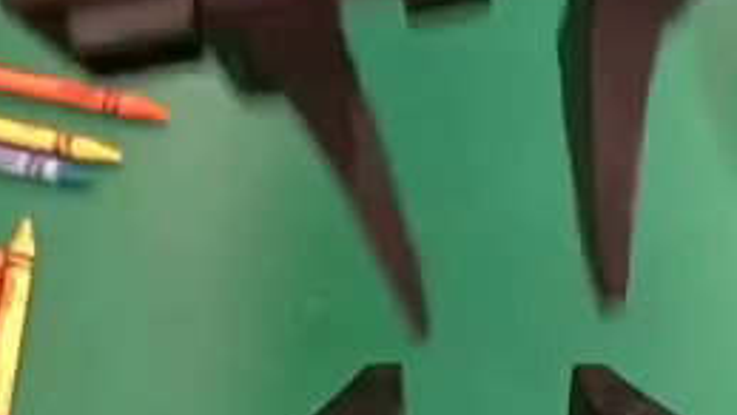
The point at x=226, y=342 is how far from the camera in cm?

32.4

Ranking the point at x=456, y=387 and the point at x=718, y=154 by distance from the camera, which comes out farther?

point at x=718, y=154

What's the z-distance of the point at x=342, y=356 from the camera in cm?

32.6

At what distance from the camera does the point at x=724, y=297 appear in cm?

36.4

